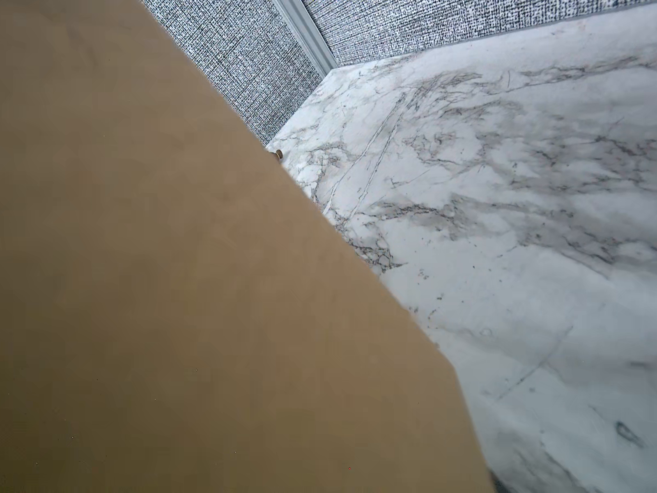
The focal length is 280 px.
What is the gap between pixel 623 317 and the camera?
0.135 metres

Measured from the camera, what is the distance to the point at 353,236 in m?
0.288

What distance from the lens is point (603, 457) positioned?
0.389 ft

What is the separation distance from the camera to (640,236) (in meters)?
0.146

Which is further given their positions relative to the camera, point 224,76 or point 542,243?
point 224,76

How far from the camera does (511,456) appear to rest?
0.445 ft

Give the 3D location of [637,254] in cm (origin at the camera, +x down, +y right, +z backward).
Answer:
(0.4, 16.2, -14.3)

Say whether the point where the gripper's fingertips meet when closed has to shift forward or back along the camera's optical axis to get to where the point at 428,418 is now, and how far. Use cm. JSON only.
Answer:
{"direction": "back", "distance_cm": 2.2}

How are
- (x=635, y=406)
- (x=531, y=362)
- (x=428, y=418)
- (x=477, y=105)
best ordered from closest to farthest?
(x=428, y=418) < (x=635, y=406) < (x=531, y=362) < (x=477, y=105)

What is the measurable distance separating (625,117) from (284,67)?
656 millimetres

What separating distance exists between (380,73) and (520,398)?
18.51 inches

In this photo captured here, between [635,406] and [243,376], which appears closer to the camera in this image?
[243,376]

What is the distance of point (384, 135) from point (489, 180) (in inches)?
6.51

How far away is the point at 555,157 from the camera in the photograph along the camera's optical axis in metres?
0.197

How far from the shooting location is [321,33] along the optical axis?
24.90 inches

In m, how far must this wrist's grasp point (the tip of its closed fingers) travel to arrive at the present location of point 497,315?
0.127

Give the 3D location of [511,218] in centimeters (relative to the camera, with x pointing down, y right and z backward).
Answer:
(-1.9, 13.0, -19.4)

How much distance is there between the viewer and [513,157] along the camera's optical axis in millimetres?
219

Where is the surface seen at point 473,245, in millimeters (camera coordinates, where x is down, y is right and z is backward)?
(-1, 106, -201)

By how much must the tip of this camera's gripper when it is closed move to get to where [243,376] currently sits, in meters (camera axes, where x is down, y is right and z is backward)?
(-0.025, -0.015, 0.045)

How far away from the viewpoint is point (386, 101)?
396 mm

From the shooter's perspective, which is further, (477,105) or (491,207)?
(477,105)

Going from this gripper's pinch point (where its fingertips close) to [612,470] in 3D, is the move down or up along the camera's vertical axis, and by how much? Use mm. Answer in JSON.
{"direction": "down", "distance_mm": 39}

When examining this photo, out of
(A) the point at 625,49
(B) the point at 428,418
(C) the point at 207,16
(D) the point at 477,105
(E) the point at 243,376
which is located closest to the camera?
(E) the point at 243,376

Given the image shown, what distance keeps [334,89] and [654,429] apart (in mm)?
592

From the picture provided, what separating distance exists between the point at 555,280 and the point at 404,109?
0.272 m

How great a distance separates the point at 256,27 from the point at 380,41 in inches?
11.44
